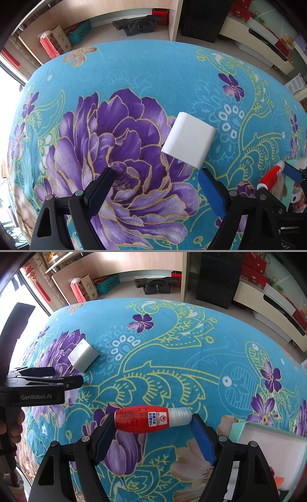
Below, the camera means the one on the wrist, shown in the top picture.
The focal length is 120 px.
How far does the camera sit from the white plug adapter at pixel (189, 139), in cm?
around 10.1 cm
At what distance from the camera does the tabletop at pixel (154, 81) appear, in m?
around 0.134 m
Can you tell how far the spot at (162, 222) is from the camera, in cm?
around 10.4 cm
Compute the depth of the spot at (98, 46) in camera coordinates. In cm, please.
around 14.9 cm
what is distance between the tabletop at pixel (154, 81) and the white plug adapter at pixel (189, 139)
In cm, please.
around 8.3 cm
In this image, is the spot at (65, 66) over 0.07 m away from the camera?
yes
